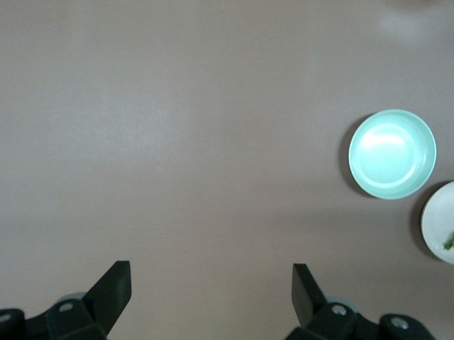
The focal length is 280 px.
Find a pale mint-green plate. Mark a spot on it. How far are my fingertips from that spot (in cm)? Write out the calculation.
Where the fingertips would meet: pixel (211, 276), depth ≈ 16.4 cm
Pale mint-green plate: pixel (393, 146), depth ≈ 62.5 cm
Ahead = object depth - fingertip depth = 62.5 - 16.4 = 46.1 cm
Right of the fingertips ≈ 38.6 cm
Down from the fingertips ≈ -12.2 cm
Straight-line distance = sqrt(ahead^2 + right^2 + down^2) = sqrt(46.1^2 + 38.6^2 + (-12.2)^2) = 61.4 cm
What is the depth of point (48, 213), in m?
0.633
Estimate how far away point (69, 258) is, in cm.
64.3
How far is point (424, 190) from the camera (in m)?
0.641
